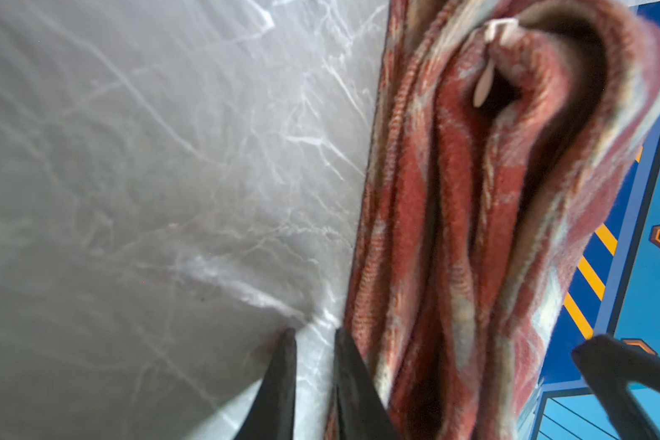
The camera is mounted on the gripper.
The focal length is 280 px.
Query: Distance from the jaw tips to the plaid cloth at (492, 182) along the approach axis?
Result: Approximately 1.4 cm.
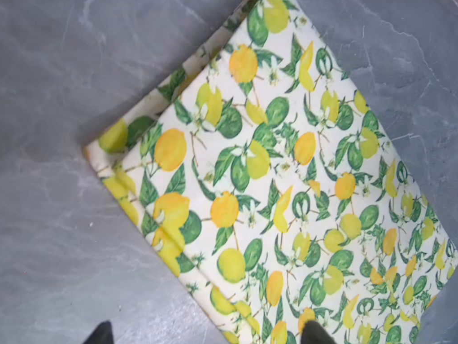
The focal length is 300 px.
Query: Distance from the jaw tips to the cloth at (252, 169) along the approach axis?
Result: Approximately 12.9 cm.
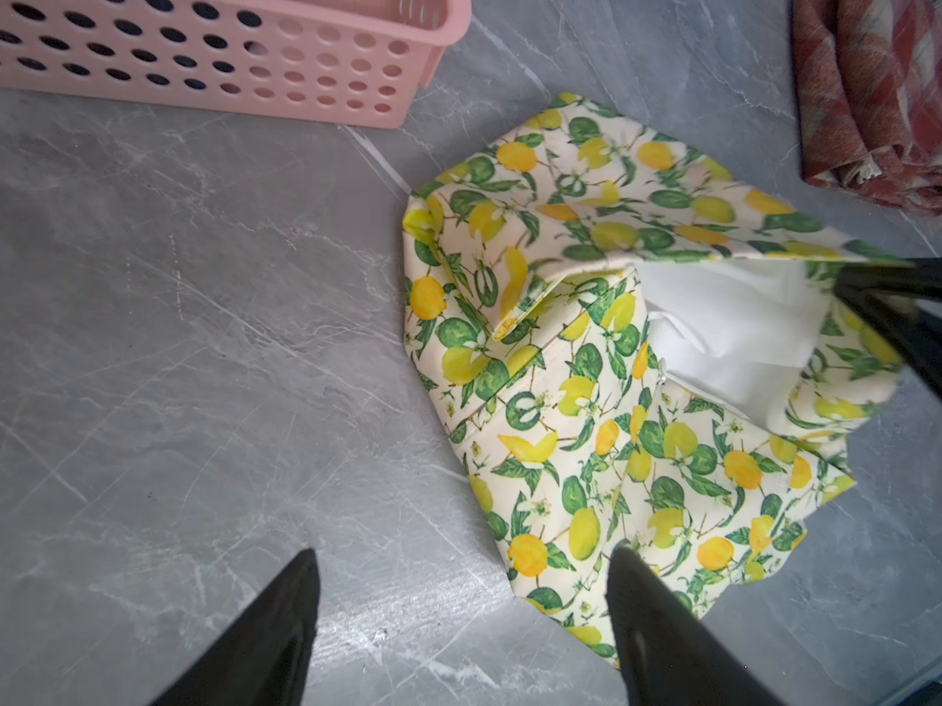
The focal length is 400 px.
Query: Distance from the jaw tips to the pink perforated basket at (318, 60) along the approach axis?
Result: Approximately 15.4 cm.
